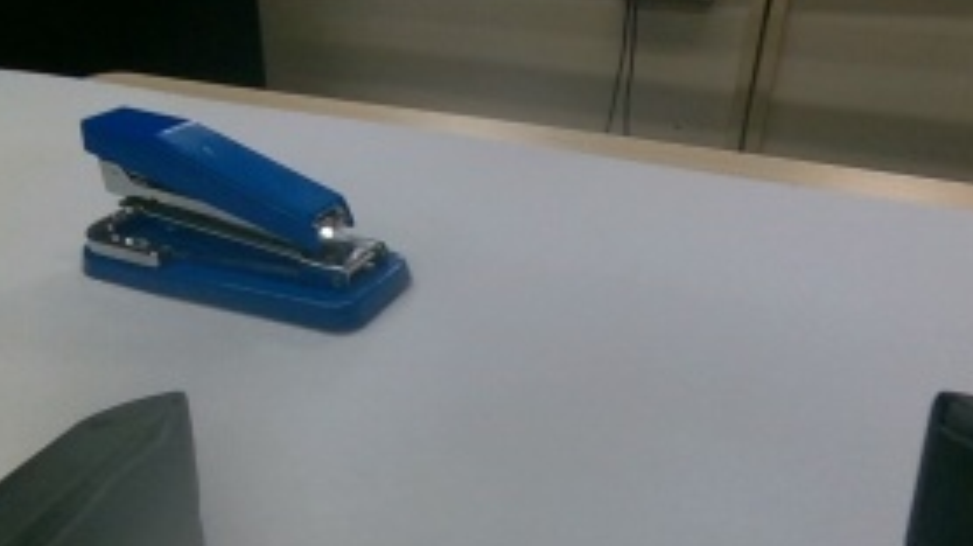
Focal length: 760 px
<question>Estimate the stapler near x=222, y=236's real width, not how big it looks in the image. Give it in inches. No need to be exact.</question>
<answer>Width-wise, the stapler near x=222, y=236 comes in at 2 in.</answer>
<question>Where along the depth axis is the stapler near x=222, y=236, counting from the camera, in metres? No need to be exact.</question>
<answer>Along the camera's viewing axis, the stapler near x=222, y=236 is 0.29 m out.</answer>
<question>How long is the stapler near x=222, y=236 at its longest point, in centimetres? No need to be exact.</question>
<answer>At full length, the stapler near x=222, y=236 measures close to 12 cm.</answer>
